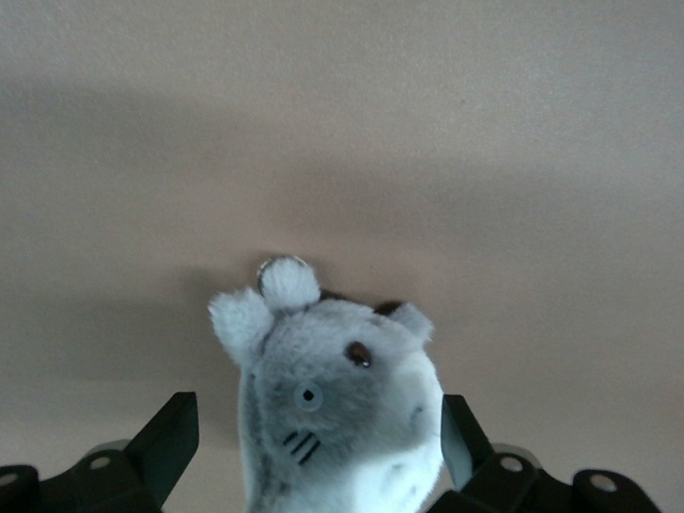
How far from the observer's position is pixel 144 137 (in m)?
0.15

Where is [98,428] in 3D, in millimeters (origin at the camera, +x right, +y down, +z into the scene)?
(-111, 75, 186)

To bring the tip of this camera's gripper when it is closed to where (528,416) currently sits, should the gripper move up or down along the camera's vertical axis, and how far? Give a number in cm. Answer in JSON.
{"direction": "down", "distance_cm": 2.4}

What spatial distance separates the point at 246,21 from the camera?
0.14 m

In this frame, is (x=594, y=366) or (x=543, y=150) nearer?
(x=543, y=150)

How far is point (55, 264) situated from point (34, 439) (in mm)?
85

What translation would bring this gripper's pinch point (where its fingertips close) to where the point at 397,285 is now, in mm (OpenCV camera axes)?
(34, -51, 24)

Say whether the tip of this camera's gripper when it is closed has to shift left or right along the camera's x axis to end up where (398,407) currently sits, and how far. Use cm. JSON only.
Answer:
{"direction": "right", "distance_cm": 2.9}

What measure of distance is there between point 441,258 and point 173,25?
13.8 cm

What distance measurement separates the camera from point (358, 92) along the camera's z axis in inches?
6.21

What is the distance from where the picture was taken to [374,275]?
184 mm

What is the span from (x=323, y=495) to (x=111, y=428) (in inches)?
4.41

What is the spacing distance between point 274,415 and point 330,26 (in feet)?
0.46

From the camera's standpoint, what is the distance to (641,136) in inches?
7.30

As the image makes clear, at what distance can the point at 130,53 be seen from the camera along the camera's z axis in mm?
140

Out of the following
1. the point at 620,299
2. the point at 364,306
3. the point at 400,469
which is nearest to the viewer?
the point at 400,469

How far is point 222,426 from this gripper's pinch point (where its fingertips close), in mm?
61

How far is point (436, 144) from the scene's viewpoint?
17.0 centimetres

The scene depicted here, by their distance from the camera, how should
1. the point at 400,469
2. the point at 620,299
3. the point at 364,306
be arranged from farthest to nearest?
the point at 620,299
the point at 364,306
the point at 400,469

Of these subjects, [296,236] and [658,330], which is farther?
[658,330]

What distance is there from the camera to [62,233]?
0.16 m

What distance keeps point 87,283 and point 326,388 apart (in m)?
0.10

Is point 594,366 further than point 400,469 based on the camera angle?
Yes

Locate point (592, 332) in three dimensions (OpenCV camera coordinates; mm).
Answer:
(131, 38, 218)

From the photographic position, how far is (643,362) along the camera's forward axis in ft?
0.76

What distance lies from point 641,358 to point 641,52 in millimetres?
159

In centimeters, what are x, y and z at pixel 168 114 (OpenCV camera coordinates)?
(-6.4, -5.3, 14.9)
